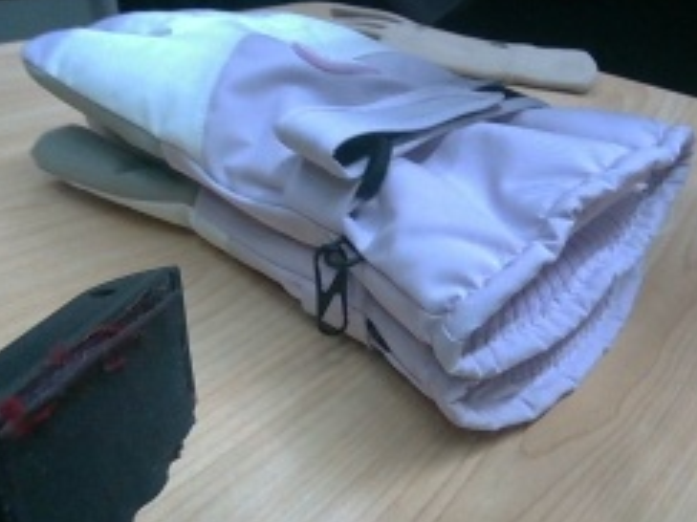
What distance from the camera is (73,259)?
243mm

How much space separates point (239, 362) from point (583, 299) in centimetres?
10.3

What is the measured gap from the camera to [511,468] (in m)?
0.158

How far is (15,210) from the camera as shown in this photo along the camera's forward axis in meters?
0.273

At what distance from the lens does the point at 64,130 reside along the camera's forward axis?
282 millimetres

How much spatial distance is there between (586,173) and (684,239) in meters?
0.144

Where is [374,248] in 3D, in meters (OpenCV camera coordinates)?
(0.007, -0.003, 0.152)

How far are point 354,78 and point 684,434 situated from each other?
147 mm

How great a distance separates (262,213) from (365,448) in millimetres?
76

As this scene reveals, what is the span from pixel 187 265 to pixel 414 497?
0.128 meters

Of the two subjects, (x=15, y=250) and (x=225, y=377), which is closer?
(x=225, y=377)

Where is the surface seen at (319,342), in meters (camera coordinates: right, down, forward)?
(-0.009, 0.026, 0.202)

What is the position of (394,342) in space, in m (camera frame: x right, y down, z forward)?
(0.013, 0.022, 0.165)

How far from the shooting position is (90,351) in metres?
0.067

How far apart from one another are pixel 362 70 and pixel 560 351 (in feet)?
0.359

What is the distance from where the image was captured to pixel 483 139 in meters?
0.167

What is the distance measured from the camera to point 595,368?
190 millimetres

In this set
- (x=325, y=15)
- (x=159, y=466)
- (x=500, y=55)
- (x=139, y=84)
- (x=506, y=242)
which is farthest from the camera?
(x=325, y=15)

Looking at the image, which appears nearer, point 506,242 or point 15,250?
point 506,242

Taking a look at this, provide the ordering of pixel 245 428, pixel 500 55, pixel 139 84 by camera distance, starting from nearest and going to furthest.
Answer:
1. pixel 245 428
2. pixel 139 84
3. pixel 500 55

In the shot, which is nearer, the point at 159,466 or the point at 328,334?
the point at 159,466

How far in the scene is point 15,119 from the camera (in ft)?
1.180

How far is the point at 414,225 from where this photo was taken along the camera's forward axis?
0.147 m
